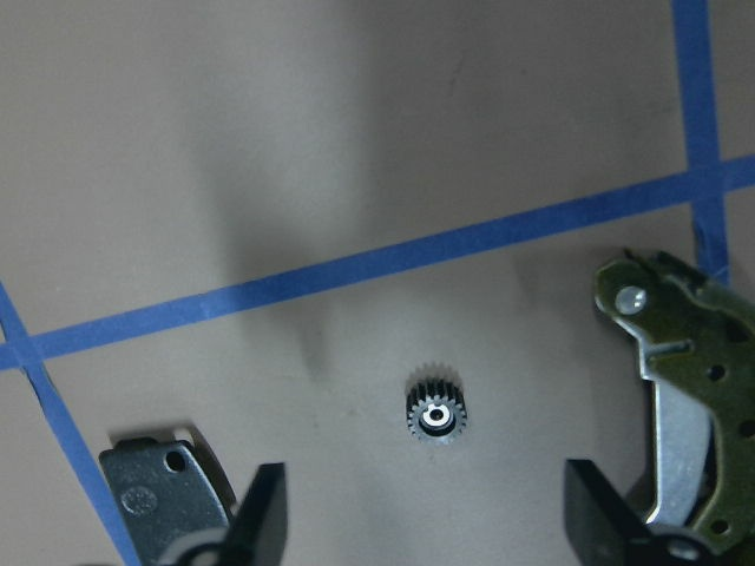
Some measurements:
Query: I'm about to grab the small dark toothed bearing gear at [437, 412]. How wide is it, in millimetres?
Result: 21 mm
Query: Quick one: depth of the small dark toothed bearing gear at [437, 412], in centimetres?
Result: 19.6 cm
